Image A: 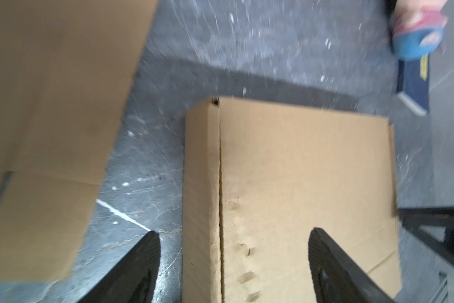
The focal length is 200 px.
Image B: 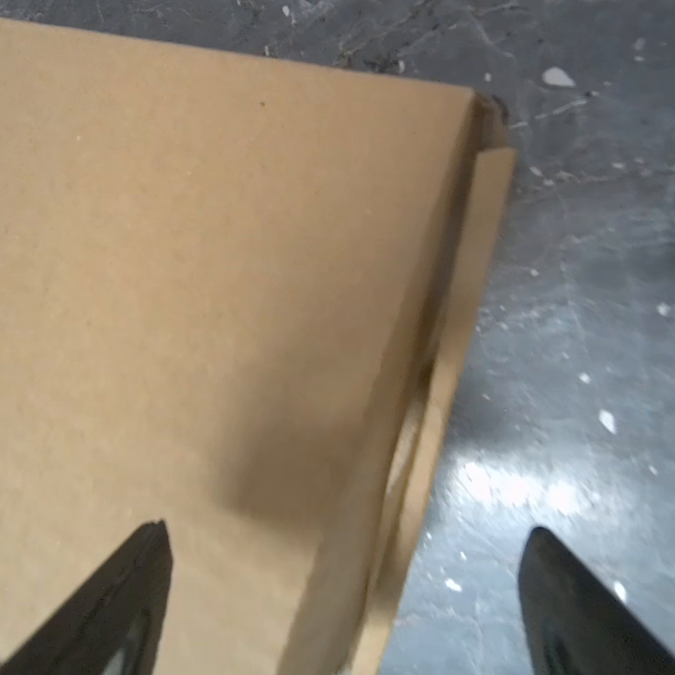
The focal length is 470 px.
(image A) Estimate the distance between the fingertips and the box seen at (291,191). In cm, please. Approx. 8.8 centimeters.
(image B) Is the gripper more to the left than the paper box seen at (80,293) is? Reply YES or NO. NO.
